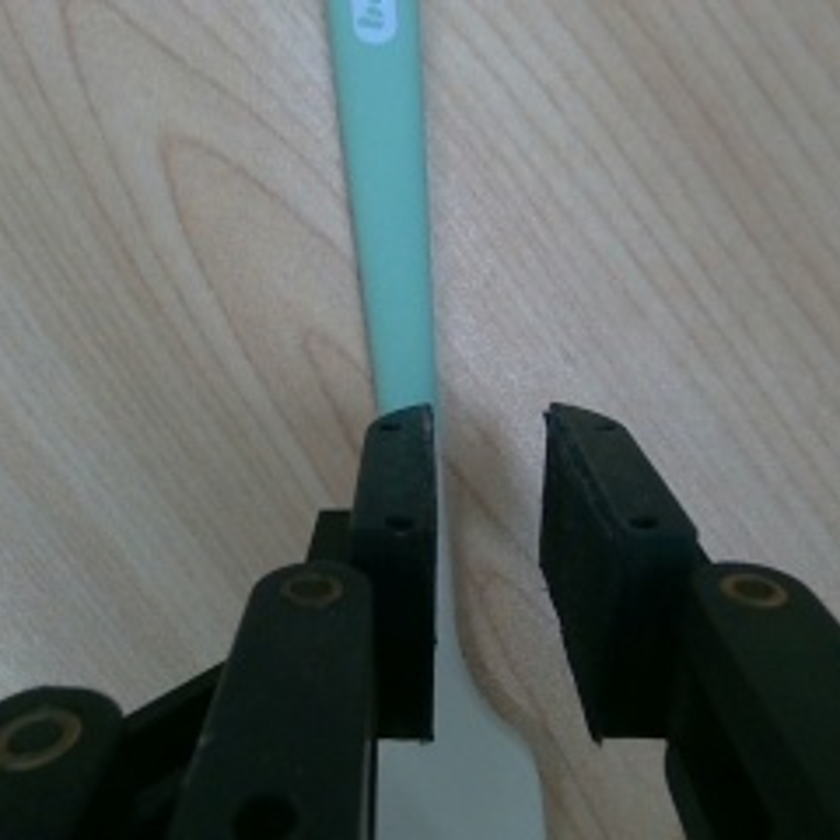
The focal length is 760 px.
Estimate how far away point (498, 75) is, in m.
0.128
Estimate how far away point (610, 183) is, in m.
0.130
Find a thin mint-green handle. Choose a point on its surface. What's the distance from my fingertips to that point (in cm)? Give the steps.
Where the fingertips would meet: pixel (485, 463), depth ≈ 11.2 cm
Thin mint-green handle: pixel (393, 309), depth ≈ 12.3 cm
Ahead = object depth − fingertip depth = 12.3 − 11.2 = 1.1 cm
Right of the fingertips ≈ -1.4 cm
Down from the fingertips ≈ -2.4 cm
Total distance = √(ahead² + right² + down²) = √(1.1² + (-1.4)² + (-2.4)²) = 3.0 cm
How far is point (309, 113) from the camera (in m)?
0.126
